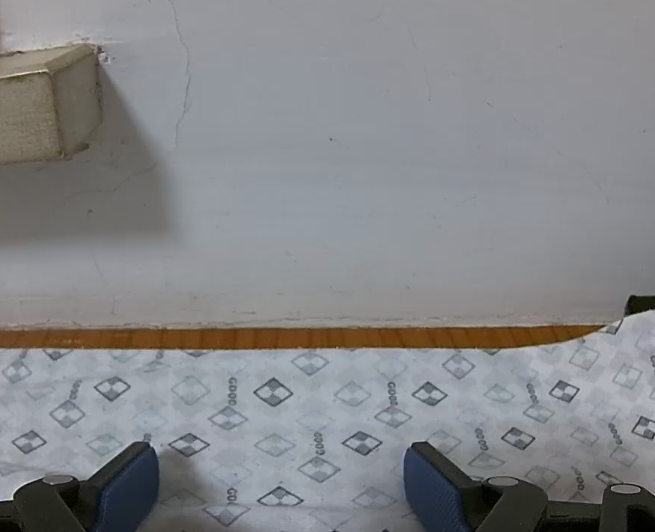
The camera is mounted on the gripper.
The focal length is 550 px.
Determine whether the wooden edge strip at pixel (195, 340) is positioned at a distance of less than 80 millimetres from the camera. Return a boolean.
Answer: False
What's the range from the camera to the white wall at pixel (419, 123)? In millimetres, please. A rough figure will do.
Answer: 188
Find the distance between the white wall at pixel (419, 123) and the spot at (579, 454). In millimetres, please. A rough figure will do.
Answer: 120
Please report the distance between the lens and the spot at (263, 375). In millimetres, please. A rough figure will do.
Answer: 183
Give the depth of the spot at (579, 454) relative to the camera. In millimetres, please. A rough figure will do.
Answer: 159
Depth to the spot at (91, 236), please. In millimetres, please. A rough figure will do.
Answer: 197
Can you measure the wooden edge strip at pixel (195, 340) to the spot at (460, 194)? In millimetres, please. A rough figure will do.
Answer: 112
